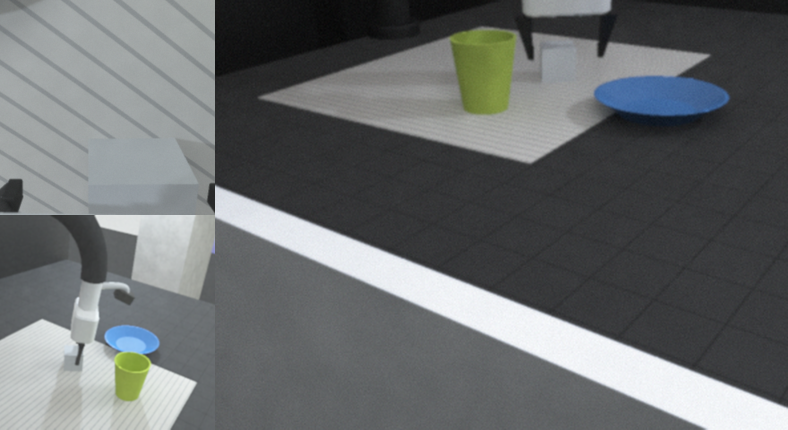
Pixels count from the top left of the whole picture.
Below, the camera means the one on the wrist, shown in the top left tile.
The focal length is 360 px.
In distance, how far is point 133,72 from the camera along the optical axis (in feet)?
0.566

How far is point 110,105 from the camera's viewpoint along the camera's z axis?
0.177 metres

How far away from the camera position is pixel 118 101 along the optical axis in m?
0.177

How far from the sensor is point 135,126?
182 mm

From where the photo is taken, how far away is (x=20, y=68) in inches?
6.65

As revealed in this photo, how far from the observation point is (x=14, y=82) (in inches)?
6.73

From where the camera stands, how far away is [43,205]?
0.639 feet

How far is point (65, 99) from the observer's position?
0.575 ft

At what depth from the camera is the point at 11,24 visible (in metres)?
0.162
